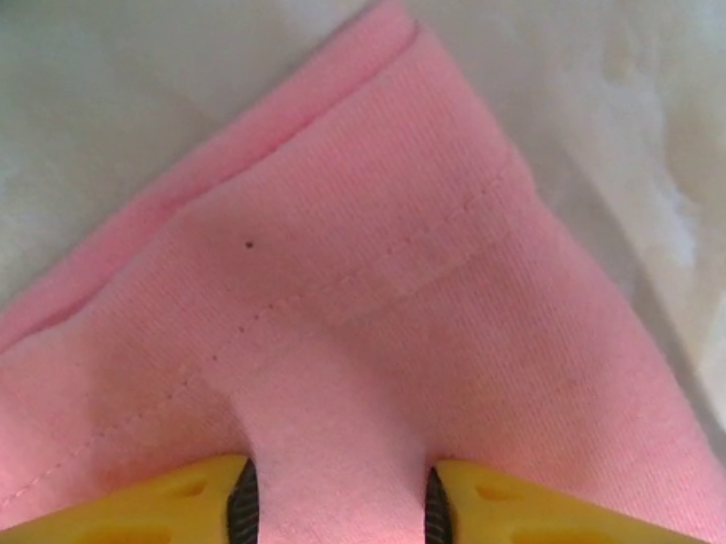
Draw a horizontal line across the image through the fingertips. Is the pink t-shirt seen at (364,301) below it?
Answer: no
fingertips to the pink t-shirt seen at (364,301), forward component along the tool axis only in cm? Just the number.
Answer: 1.0
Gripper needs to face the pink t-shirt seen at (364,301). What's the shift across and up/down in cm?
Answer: right 0.3, up 2.6
